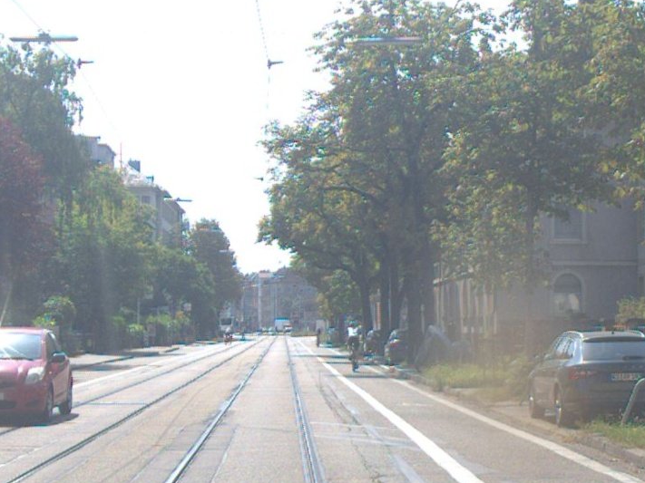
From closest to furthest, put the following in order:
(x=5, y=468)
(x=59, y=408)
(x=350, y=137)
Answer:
(x=5, y=468), (x=59, y=408), (x=350, y=137)

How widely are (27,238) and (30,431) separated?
26.7 metres

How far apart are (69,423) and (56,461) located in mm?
7228

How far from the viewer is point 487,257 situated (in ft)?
125

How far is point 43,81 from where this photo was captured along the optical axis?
66.7m

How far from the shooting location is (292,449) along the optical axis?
61.6ft

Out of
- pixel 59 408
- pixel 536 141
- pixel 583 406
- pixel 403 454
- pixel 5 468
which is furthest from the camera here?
pixel 536 141

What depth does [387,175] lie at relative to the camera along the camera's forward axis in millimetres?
53409

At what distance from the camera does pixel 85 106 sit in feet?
224

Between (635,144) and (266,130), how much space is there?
3582 cm

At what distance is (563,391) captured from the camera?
77.8ft

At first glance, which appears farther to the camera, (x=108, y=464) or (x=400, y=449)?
(x=400, y=449)

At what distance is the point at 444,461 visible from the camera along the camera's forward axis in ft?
55.4

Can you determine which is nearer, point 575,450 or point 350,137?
point 575,450

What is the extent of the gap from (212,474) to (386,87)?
39.1 metres

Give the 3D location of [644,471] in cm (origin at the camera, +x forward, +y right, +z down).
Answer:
(1659, 369, 251)

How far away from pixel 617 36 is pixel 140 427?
31.5 feet

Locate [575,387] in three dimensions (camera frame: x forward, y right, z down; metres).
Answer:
(22.94, 3.99, 2.19)

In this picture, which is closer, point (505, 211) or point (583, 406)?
point (583, 406)

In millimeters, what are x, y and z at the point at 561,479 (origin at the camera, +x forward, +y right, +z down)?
(15194, 2506, 2377)

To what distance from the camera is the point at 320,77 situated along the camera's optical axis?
53.9 meters

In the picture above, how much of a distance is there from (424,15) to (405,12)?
0.76 meters

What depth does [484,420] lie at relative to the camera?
25.7 m
